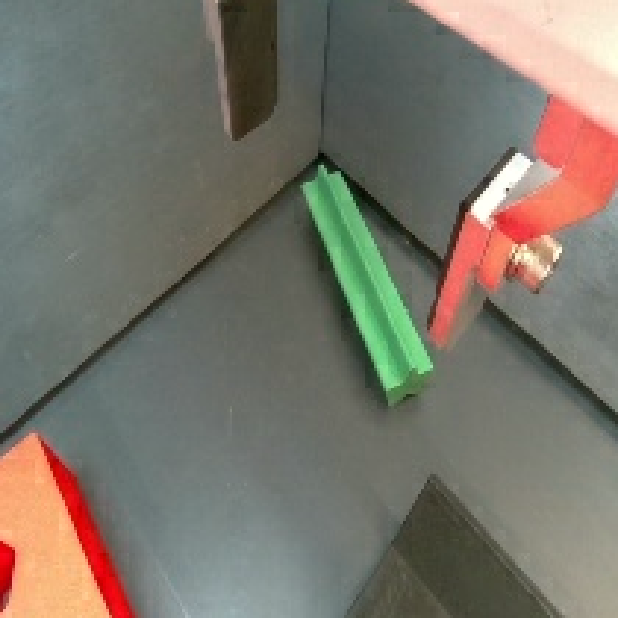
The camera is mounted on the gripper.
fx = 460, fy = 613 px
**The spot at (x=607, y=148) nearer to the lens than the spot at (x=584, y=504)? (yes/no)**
yes

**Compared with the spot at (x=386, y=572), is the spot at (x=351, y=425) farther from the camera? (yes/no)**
yes

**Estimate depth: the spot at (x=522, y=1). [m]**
It's roughly 0.067 m from the lens.

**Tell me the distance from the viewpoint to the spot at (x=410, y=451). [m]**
0.297 m from the camera.

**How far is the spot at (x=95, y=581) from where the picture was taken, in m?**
0.216 m.

